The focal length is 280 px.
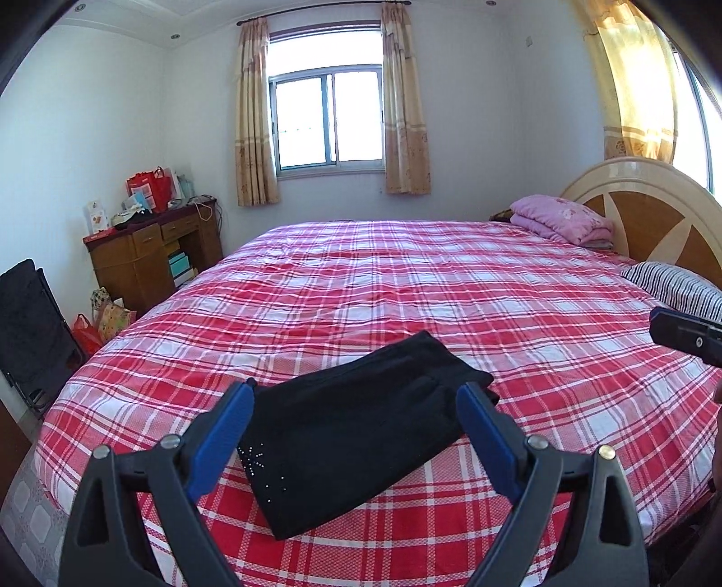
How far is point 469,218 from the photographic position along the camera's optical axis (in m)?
2.14

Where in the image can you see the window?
(327, 120)

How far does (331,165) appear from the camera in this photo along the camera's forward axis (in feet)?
6.95

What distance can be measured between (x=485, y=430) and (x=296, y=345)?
0.38m

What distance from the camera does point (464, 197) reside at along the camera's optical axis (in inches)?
81.59

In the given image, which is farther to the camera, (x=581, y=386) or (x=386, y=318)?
(x=386, y=318)

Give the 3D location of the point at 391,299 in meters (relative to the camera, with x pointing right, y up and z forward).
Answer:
(0.081, 0.019, 0.571)

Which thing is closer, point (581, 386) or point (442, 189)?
point (581, 386)

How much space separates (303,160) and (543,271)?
6.980ft

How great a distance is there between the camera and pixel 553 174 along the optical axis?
4.879ft

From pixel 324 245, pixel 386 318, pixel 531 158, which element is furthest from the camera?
pixel 531 158

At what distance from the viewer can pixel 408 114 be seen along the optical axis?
68.40 inches

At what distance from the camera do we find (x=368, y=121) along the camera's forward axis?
1.96 meters

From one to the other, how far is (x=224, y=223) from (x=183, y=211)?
55.9cm

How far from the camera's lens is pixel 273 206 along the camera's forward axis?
224.5cm

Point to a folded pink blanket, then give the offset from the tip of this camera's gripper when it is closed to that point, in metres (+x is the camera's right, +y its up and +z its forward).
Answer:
(562, 218), offset (1.005, 0.466, 0.863)

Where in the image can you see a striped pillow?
[672, 286]

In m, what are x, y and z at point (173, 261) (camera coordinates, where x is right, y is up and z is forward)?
(-1.371, 0.356, 1.780)

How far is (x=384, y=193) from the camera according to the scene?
7.025ft

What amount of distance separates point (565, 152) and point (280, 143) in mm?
2315

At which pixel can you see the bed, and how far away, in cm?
(405, 279), 66.8 cm
